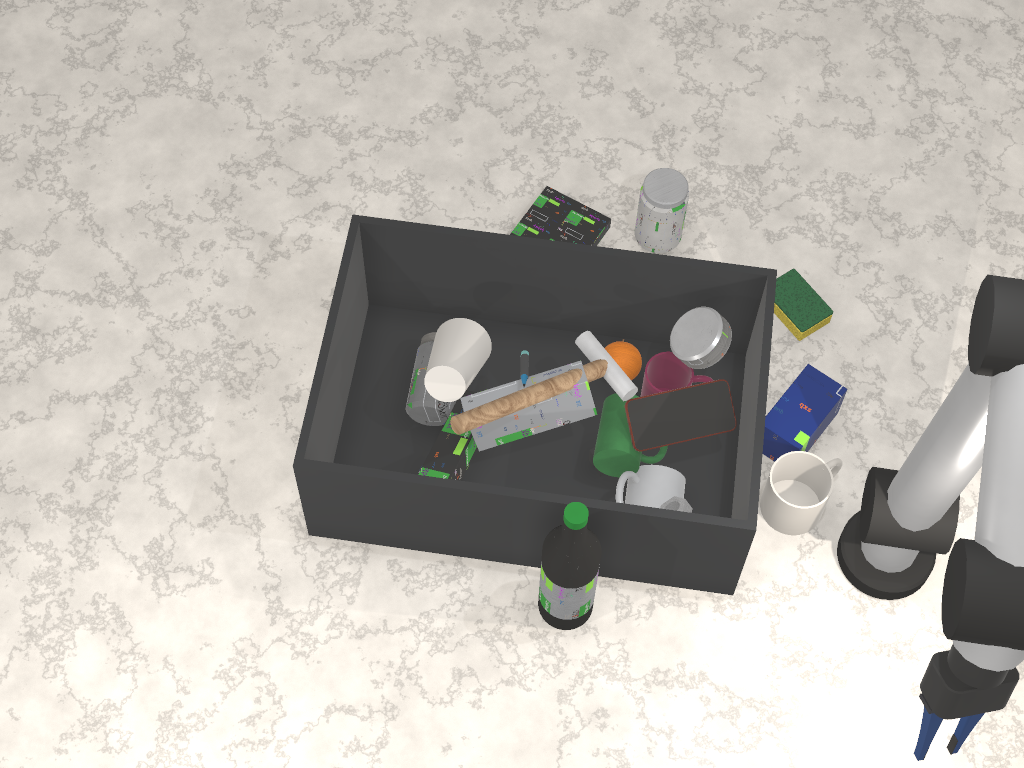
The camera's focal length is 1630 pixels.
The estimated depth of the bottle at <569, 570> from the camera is 206cm.
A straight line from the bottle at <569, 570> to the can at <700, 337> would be 41cm long.
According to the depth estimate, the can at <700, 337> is 227cm from the camera.
